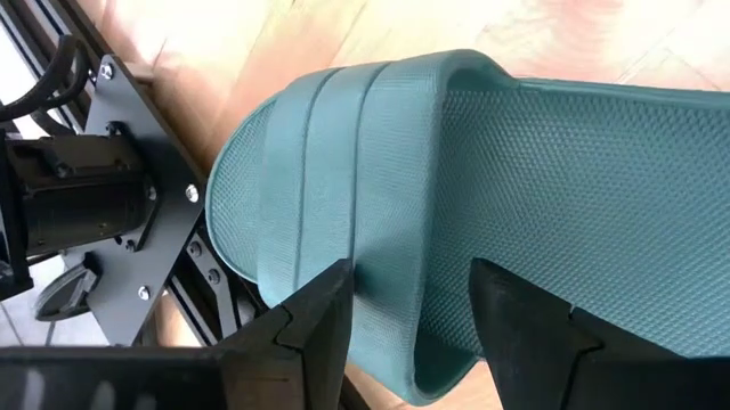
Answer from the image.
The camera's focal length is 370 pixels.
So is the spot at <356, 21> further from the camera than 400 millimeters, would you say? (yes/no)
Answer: No.
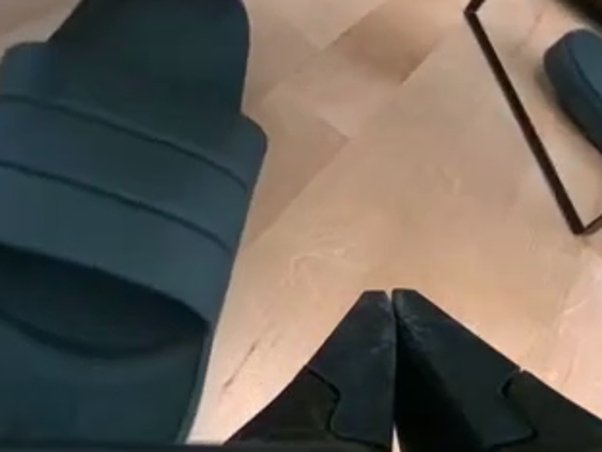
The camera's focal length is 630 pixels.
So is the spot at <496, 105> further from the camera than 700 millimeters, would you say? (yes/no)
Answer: No.
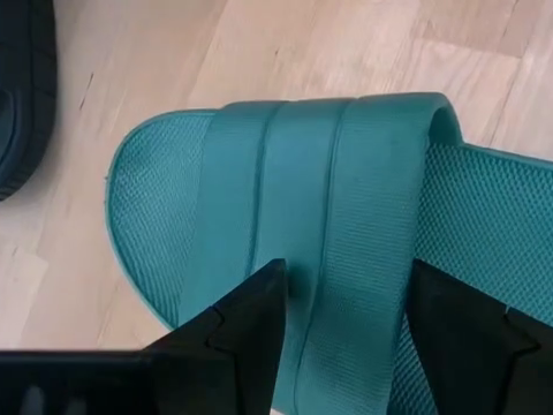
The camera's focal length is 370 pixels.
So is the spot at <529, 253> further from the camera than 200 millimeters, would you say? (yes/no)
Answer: No.
